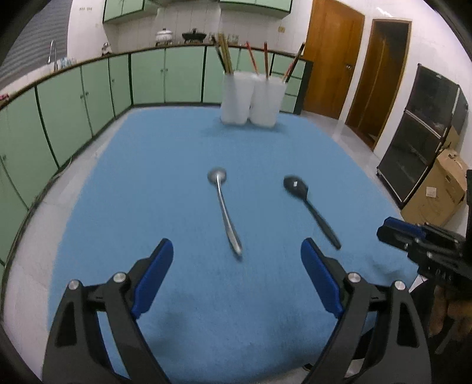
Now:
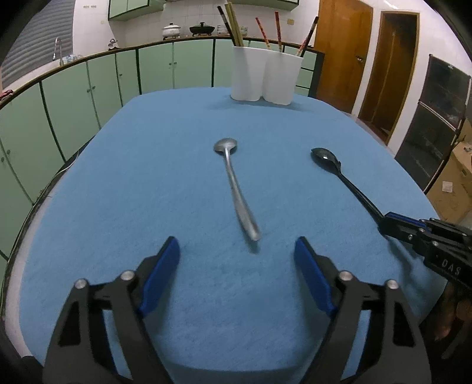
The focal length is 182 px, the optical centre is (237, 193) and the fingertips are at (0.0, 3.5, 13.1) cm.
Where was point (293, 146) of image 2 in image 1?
[273, 173]
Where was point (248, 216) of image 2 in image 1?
[235, 237]
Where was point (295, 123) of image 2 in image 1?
[277, 148]
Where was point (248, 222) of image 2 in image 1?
[235, 241]
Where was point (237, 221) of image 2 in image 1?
[227, 240]
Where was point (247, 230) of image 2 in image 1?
[234, 246]
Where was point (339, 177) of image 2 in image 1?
[305, 204]
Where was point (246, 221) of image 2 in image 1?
[233, 239]
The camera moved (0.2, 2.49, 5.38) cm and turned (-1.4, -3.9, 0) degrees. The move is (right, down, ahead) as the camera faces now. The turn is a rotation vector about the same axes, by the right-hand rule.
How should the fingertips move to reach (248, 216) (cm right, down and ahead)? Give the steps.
Same point in image 1: (235, 237)
Lens distortion: too large to triangulate
Estimated depth ≈ 14.1 cm
Right of the camera = (x − centre x) × depth ÷ focal length = (248 − 237) × 14.1 ÷ 182 = 0.9 cm
Down from the camera = (y − centre y) × depth ÷ focal length = (216 − 193) × 14.1 ÷ 182 = 1.8 cm
From the fingertips = (right, down, depth) − fingertips = (0.9, 1.8, 14.1) − (0.0, 3.5, 13.1) = (0.9, -1.7, 1.0) cm
Would the fingertips close on that exact spot? maybe
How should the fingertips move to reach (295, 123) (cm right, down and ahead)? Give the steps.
Same point in image 1: (277, 148)
Lens distortion: too large to triangulate
Estimated depth ≈ 29.6 cm
Right of the camera ≈ 10.3 cm
Down from the camera ≈ -12.5 cm
From the fingertips = (right, down, depth) − fingertips = (10.3, -12.5, 29.6) − (0.0, 3.5, 13.1) = (10.3, -16.0, 16.5) cm
Would the fingertips close on that exact spot? no
